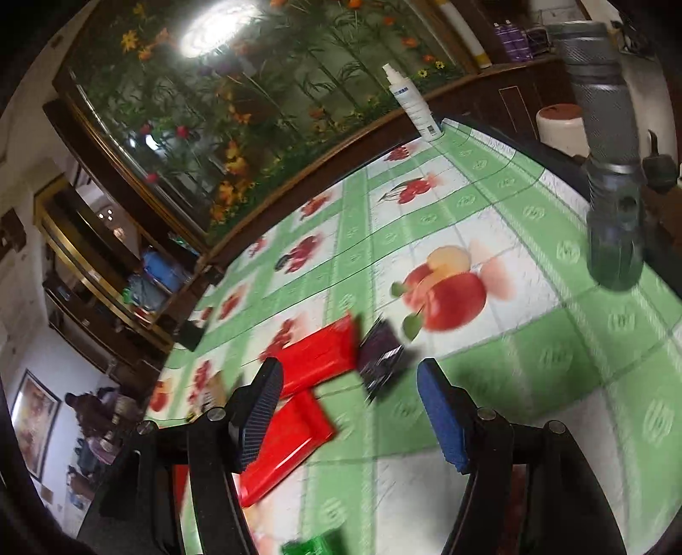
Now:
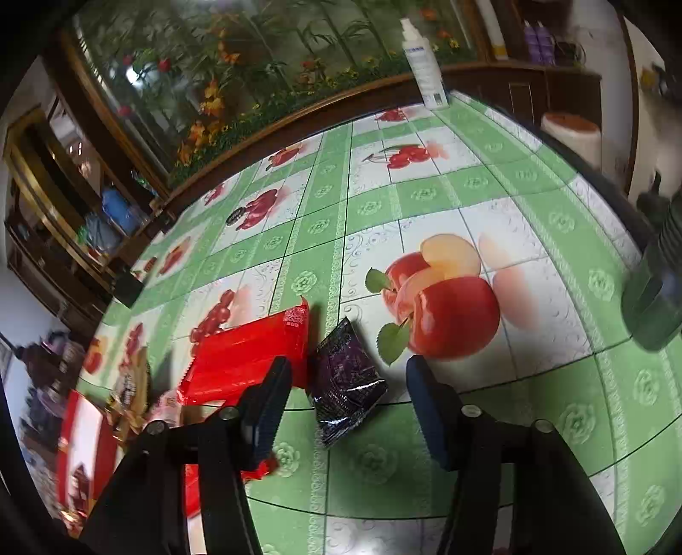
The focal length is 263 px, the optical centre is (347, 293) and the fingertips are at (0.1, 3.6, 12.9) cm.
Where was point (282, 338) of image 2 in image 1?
[333, 342]
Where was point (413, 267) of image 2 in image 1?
[422, 274]
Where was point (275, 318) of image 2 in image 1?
[326, 329]
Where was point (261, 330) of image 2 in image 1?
[315, 340]
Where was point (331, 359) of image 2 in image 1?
[370, 346]
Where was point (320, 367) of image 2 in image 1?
[361, 353]
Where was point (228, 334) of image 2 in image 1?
[288, 349]
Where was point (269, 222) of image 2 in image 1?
[313, 263]
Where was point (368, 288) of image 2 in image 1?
[393, 296]
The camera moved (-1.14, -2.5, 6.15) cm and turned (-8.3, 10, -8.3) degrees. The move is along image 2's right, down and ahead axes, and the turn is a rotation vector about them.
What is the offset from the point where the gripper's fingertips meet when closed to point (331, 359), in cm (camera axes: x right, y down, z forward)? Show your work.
Same point in image 1: (370, 346)
Lens distortion: small
With the camera's turn undone = (370, 346) rotated by (8.3, -10, 8.3) degrees = (319, 307)
Shift in y = 307 - 359 = -52 px
Pixels from centre = 307 - 293 = 14 px
Depth = (focal length * move down - pixels from centre * move ahead) / shift = (263 * (-2.5) - 14 * 6.15) / (-52) = (-657.5 - 86.1) / (-52) = -743.6 / (-52) = 14.3 cm
Right of the camera = (x - centre x) * depth / focal length = (331 - 347) * 14.3 / 263 = -0.9 cm
Down from the camera = (y - centre y) * depth / focal length = (359 - 293) * 14.3 / 263 = 3.6 cm
From the fingertips = (right, down, depth) - fingertips = (-0.9, 3.6, 14.3) - (0.1, 3.6, 12.9) = (-1.0, 0.0, 1.4) cm
Between the fingers? maybe
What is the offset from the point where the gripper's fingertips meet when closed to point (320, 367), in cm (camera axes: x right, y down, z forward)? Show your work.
Same point in image 1: (361, 353)
Lens distortion: small
With the camera's turn undone = (361, 353) rotated by (8.3, -10, 8.3) degrees = (309, 312)
Shift in y = 312 - 367 = -55 px
Pixels from centre = 312 - 293 = 19 px
Depth = (focal length * move down - pixels from centre * move ahead) / shift = (263 * (-2.5) - 19 * 6.15) / (-55) = (-657.5 - 116.85) / (-55) = -774.35 / (-55) = 14.1 cm
Right of the camera = (x - centre x) * depth / focal length = (320 - 347) * 14.1 / 263 = -1.4 cm
Down from the camera = (y - centre y) * depth / focal length = (367 - 293) * 14.1 / 263 = 4.0 cm
From the fingertips = (right, down, depth) - fingertips = (-1.4, 4.0, 14.1) - (0.1, 3.6, 12.9) = (-1.5, 0.4, 1.2) cm
Between the fingers? maybe
